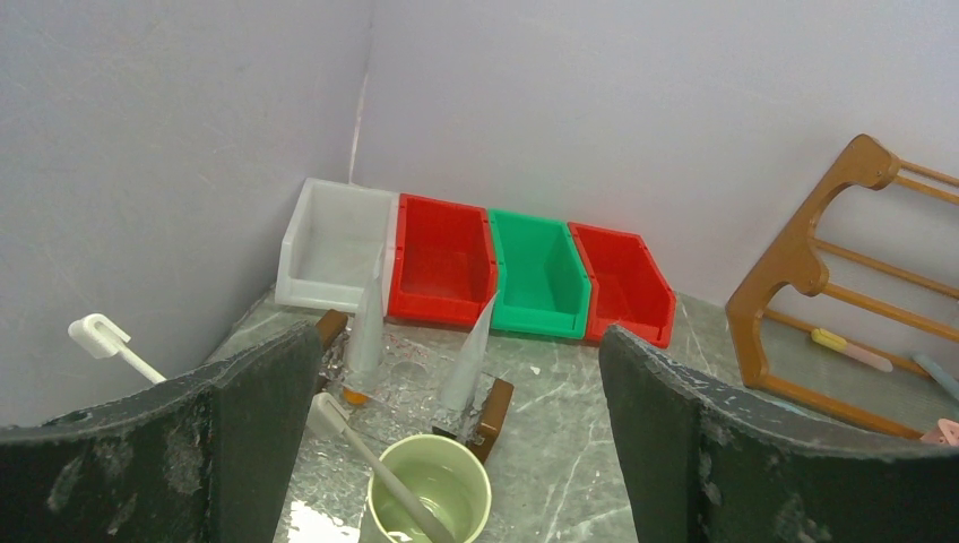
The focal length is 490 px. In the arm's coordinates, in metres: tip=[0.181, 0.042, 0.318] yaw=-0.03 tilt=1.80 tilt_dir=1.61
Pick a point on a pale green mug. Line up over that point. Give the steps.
Pale green mug: at (434, 464)
Where the gripper would land: below the picture
Error right in the picture ≈ 0.038 m
Error up in the picture ≈ 0.102 m
Picture right, in the arm's axes = (cos(yaw), sin(yaw)) = (cos(-0.03), sin(-0.03)) = (1.000, -0.030)
Picture up, in the arm's axes = (-sin(yaw), cos(yaw)) = (0.030, 1.000)
Move = error right × picture right + error up × picture up = 0.038 × (1.000, -0.030) + 0.102 × (0.030, 1.000) = (0.041, 0.101) m
Target = tip + move = (0.181, 0.042) + (0.041, 0.101) = (0.222, 0.143) m
Length of the move = √(0.041² + 0.101²) = 0.109 m
Already lined up (within 0.02 m)? 0.109 ≥ 0.02, so no
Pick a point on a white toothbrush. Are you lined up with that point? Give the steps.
White toothbrush: at (328, 413)
Where the gripper would land: below the picture
Error right in the picture ≈ -0.046 m
Error up in the picture ≈ 0.083 m
Picture right, in the arm's axes = (cos(yaw), sin(yaw)) = (cos(-0.03), sin(-0.03)) = (1.000, -0.030)
Picture up, in the arm's axes = (-sin(yaw), cos(yaw)) = (0.030, 1.000)
Move = error right × picture right + error up × picture up = -0.046 × (1.000, -0.030) + 0.083 × (0.030, 1.000) = (-0.044, 0.084) m
Target = tip + move = (0.181, 0.042) + (-0.044, 0.084) = (0.137, 0.126) m
Length of the move = √((-0.044)² + 0.084²) = 0.095 m
Lined up (within 0.02 m)? 0.095 ≥ 0.02, so no
